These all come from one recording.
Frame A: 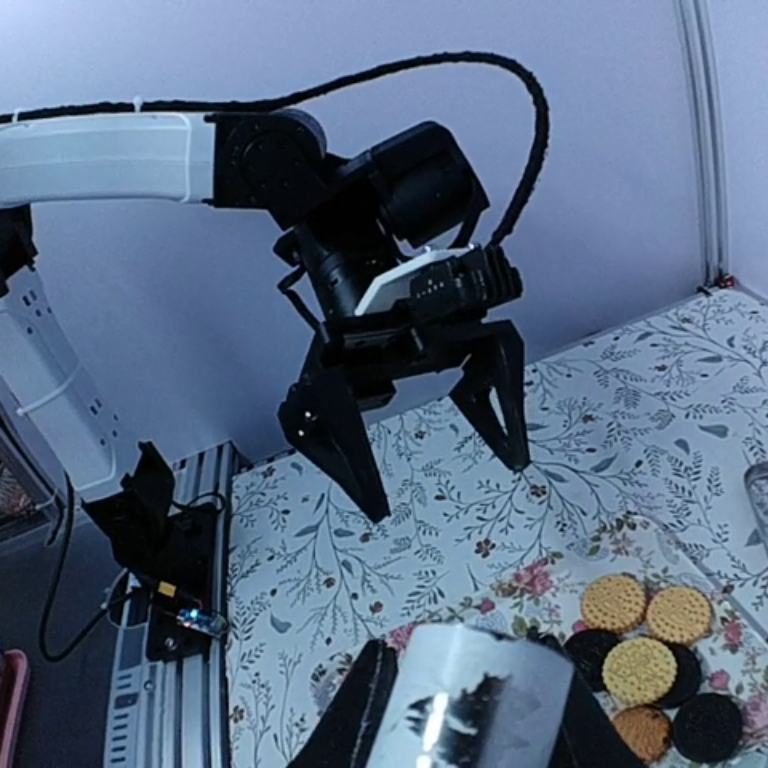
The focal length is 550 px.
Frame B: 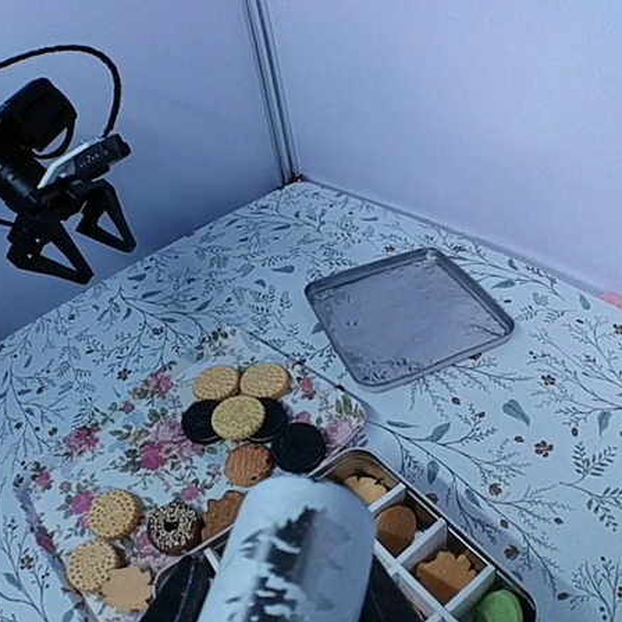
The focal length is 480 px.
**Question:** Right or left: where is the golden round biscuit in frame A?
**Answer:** Right

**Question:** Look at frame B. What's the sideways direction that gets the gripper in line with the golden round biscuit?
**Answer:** Left

